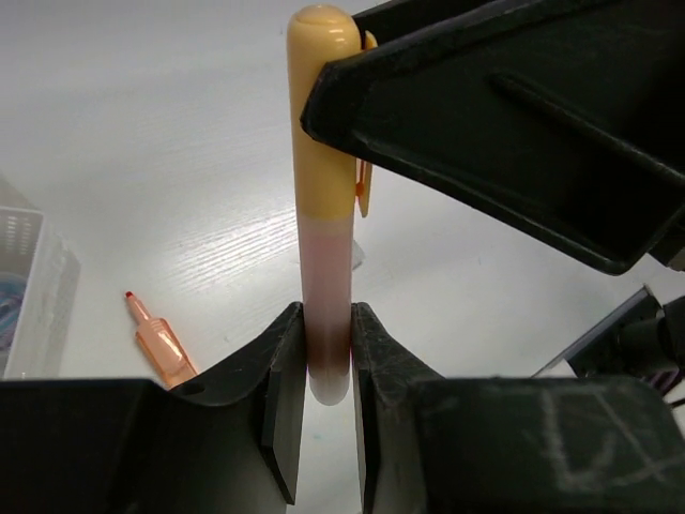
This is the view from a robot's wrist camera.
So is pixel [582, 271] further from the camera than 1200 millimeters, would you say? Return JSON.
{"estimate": false}
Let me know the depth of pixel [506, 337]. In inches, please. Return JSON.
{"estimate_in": 19.0}
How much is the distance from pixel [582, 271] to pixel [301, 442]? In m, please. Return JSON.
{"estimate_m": 0.578}
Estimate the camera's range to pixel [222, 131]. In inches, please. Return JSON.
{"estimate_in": 17.3}
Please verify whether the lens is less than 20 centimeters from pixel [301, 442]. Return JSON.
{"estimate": true}
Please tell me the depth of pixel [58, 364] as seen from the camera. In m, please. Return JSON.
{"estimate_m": 0.318}
